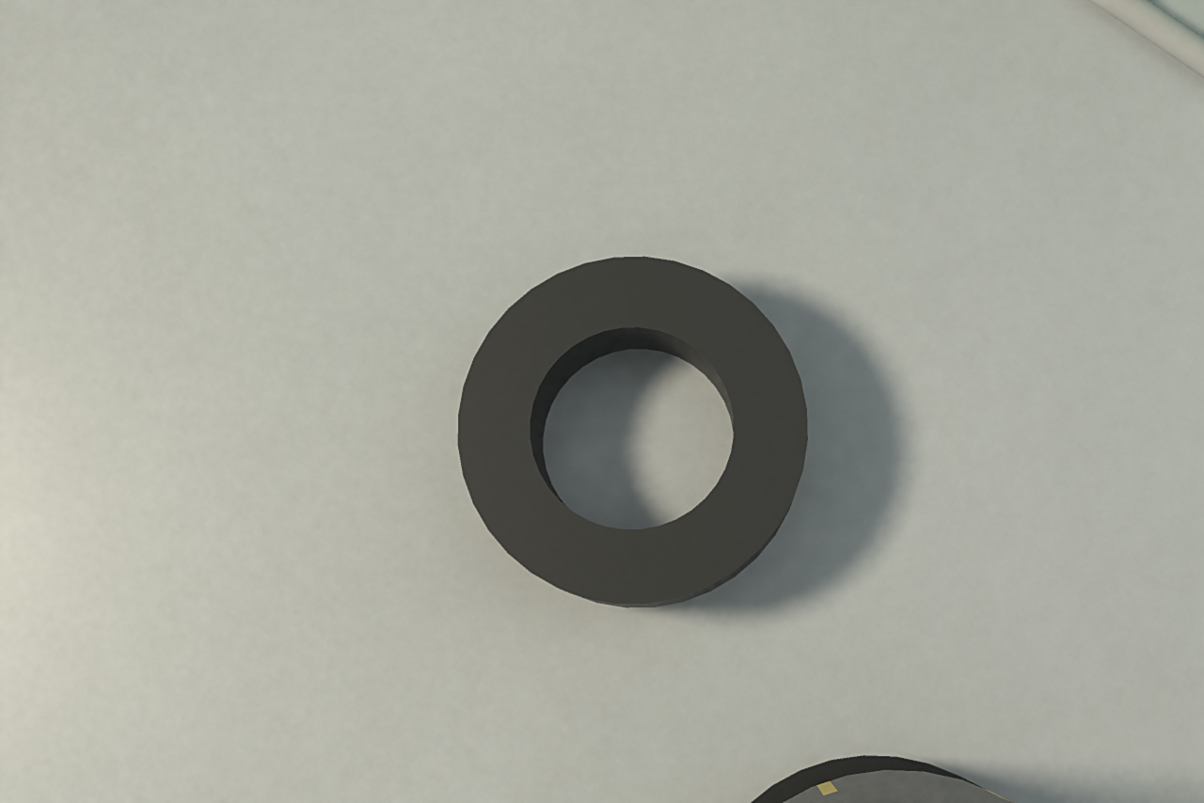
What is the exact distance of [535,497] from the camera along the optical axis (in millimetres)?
267

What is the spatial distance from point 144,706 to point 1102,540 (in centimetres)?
16.1

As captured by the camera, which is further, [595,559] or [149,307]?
[149,307]

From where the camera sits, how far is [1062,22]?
0.956ft

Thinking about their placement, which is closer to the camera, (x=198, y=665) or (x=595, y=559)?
(x=595, y=559)

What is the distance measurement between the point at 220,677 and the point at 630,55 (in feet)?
0.42

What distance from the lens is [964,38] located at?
29.2 centimetres

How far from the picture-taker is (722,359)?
268 mm

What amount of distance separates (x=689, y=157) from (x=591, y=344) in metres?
0.04

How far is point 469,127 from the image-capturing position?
297mm

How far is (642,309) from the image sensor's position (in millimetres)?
270

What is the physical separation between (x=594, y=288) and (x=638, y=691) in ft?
0.22

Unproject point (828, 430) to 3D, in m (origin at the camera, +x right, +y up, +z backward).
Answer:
(0.038, -0.005, -0.284)

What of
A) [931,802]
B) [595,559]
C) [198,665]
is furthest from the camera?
[198,665]

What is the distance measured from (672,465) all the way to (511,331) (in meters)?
0.04

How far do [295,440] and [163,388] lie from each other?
2.5 centimetres

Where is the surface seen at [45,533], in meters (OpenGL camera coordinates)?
(-0.095, -0.023, -0.291)

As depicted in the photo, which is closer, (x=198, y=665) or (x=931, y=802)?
(x=931, y=802)

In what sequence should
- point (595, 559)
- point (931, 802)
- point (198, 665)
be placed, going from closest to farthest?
point (931, 802) < point (595, 559) < point (198, 665)

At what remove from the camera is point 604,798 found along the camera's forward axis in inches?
10.93

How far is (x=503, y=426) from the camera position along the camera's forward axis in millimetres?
269

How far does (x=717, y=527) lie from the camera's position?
264 mm

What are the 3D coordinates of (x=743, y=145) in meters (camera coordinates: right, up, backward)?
(0.024, 0.044, -0.292)
